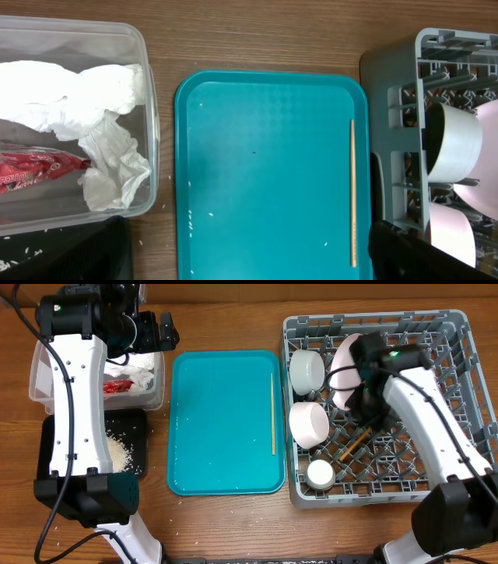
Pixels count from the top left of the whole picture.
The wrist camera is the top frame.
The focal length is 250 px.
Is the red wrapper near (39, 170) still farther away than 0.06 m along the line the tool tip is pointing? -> Yep
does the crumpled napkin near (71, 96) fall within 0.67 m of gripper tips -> Yep
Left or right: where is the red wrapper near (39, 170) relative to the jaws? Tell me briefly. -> With respect to the fingers, the red wrapper near (39, 170) is located on the left.
